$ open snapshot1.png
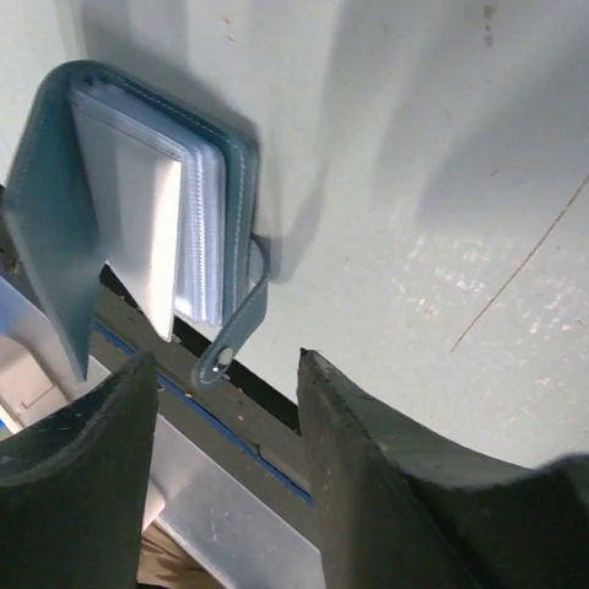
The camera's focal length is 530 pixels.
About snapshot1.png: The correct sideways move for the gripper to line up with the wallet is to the left.
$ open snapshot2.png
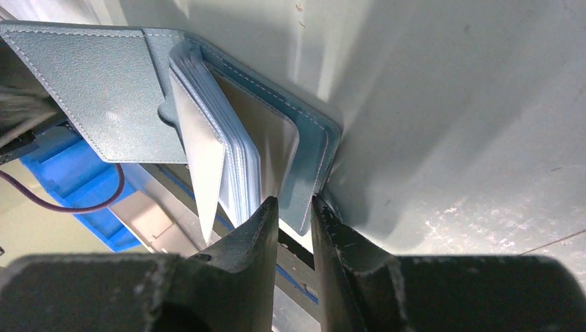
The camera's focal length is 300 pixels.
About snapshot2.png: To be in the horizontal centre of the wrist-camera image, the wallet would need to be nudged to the right.
